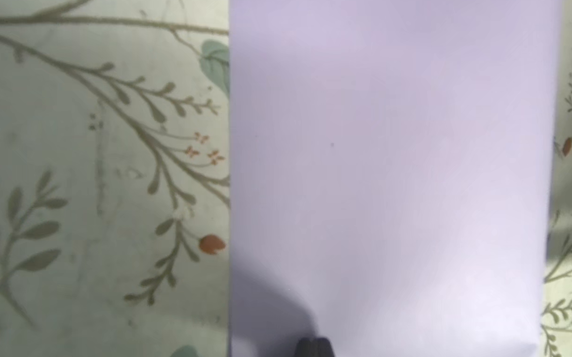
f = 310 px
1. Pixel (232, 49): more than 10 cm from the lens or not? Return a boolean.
false
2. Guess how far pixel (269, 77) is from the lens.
8.5 cm
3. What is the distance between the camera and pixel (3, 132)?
7.2 cm
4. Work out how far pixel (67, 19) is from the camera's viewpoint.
7.2 cm
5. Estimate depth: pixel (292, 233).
9.2 cm
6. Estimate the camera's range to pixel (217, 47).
8.2 cm
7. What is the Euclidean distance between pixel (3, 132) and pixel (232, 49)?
5.2 cm
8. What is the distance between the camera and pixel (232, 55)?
8.3 cm
